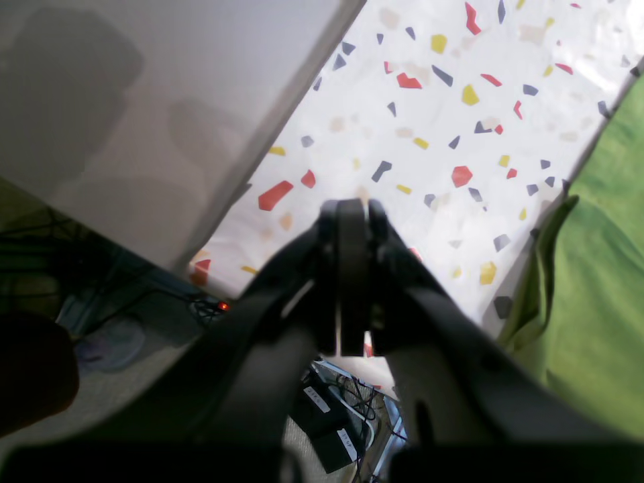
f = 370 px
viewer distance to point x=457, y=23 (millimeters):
222
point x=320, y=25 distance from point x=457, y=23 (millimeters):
85
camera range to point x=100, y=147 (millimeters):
207
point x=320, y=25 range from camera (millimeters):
218
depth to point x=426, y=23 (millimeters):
219
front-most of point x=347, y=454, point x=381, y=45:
point x=381, y=45
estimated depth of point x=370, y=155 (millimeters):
214
